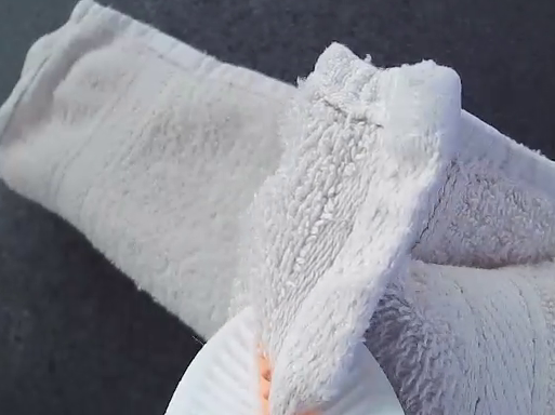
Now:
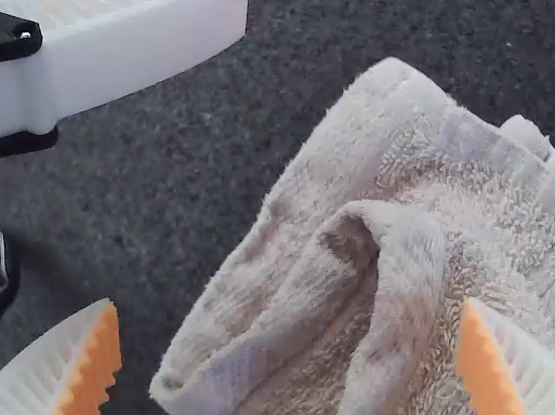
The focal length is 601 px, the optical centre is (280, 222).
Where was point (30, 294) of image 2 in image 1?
out of view
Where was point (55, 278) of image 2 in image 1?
out of view
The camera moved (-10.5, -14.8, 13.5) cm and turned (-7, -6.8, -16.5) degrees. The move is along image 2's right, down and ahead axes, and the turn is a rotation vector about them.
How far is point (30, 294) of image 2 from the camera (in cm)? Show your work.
Match in image 1: out of view, so can't triangulate
Estimated depth ≈ 26.5 cm
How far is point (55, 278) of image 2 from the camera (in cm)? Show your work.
Match in image 1: out of view, so can't triangulate
Estimated depth ≈ 25.8 cm
